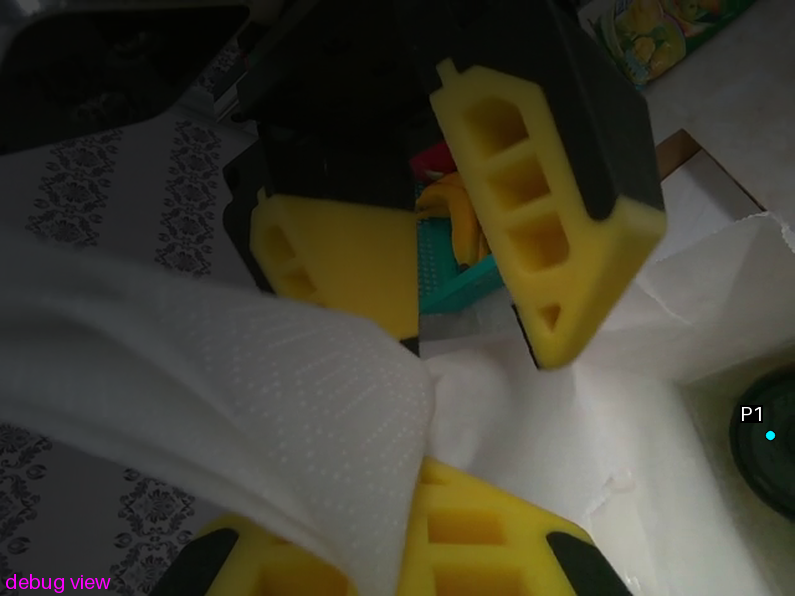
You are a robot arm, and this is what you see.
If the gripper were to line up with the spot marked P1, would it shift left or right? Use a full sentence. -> The side of the gripper that the spot marked P1 is on is the right.
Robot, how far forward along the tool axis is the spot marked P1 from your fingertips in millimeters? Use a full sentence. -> The approach-axis offset between the TCP and the spot marked P1 is 147 mm.
